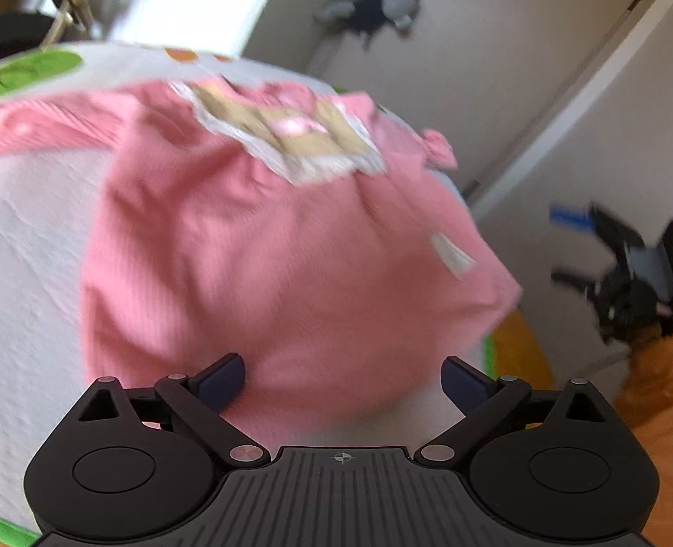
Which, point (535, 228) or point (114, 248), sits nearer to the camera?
point (114, 248)

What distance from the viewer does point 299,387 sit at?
15.8cm

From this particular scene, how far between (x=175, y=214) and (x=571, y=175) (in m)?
1.302

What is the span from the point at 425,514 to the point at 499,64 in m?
1.262

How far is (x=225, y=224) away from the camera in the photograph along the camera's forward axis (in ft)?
0.628

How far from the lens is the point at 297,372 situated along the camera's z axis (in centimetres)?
16.2

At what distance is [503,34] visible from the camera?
0.791 meters

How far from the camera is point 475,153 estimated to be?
3.705 ft

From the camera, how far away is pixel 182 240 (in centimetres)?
17.1

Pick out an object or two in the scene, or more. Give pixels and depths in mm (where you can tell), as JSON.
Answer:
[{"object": "pink garment", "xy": [263, 255], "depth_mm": 190}, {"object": "small white label", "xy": [451, 255]}]

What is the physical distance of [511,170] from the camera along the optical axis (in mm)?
1110

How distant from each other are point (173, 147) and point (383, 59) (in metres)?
1.072

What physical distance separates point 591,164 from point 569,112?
0.698ft

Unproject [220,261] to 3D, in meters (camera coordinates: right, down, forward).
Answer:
(-0.064, -0.007, 0.174)

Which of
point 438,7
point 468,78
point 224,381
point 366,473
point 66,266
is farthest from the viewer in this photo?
point 468,78

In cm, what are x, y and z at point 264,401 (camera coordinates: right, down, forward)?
(-3.5, 6.1, 14.5)

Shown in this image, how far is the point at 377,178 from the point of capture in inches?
12.48

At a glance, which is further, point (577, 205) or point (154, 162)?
point (577, 205)
